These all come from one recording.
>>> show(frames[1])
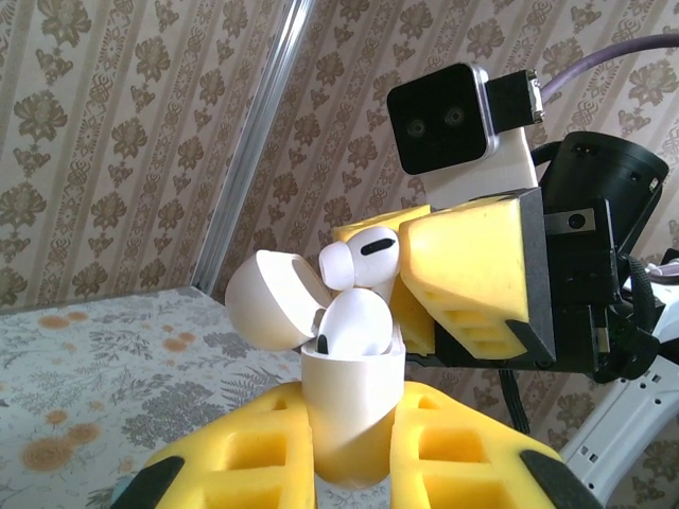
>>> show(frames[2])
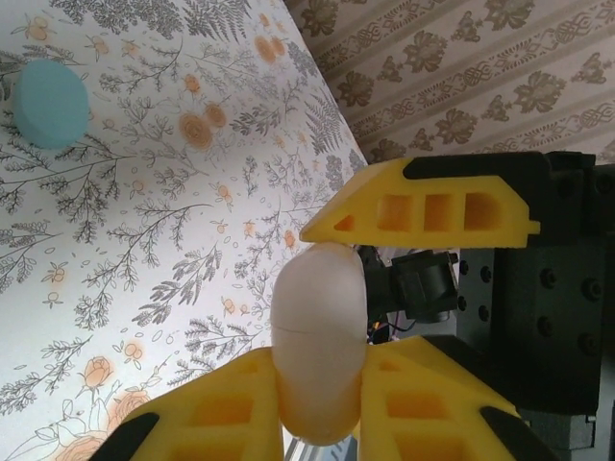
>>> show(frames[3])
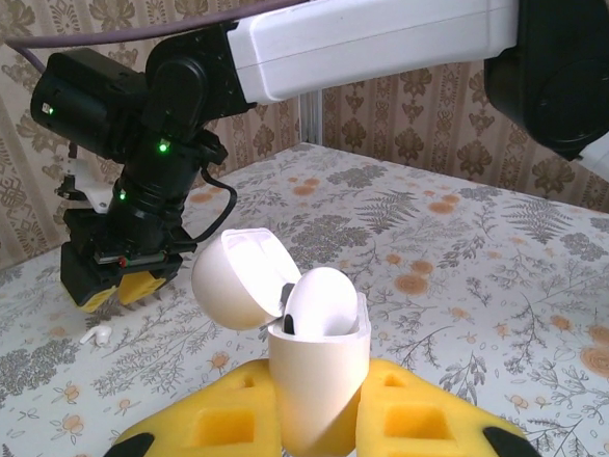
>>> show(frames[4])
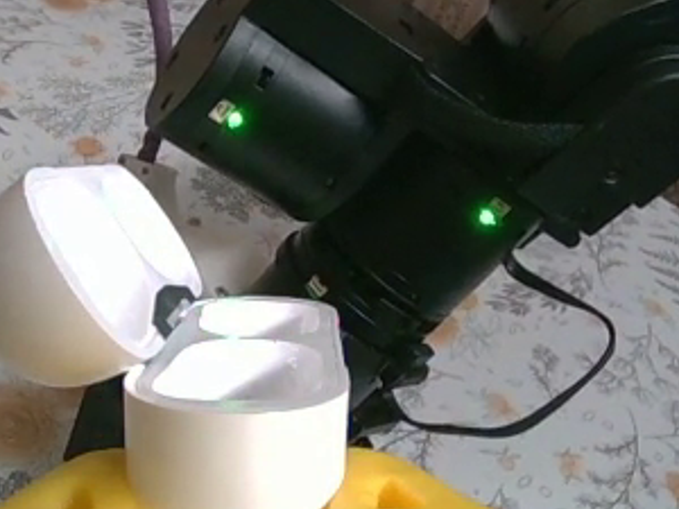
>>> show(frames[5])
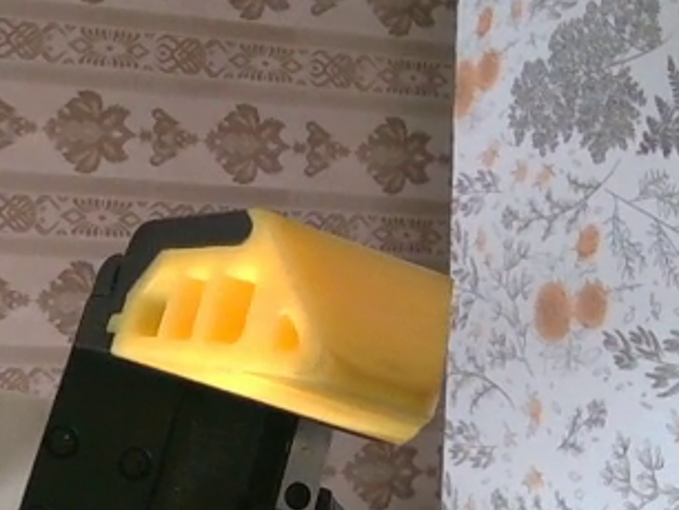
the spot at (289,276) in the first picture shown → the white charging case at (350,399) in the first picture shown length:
0.03 meters
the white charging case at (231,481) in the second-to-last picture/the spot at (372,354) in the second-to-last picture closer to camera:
the white charging case at (231,481) in the second-to-last picture
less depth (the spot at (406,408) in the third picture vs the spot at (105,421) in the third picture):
the spot at (406,408) in the third picture
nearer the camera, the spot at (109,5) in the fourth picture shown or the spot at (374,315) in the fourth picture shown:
the spot at (374,315) in the fourth picture shown
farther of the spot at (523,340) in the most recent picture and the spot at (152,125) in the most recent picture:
the spot at (152,125) in the most recent picture
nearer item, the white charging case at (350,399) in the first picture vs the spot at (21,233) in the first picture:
the white charging case at (350,399) in the first picture
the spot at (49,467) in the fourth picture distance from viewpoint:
0.37 meters
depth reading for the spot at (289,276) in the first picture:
0.09 meters
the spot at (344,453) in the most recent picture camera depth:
0.77 meters
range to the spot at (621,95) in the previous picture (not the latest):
0.23 meters
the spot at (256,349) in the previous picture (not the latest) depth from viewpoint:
0.09 meters
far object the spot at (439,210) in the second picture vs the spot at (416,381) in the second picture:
the spot at (439,210) in the second picture
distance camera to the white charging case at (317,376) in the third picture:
0.07 meters
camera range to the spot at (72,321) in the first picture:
0.65 meters
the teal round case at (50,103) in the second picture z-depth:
0.25 meters
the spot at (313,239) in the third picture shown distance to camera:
0.59 meters
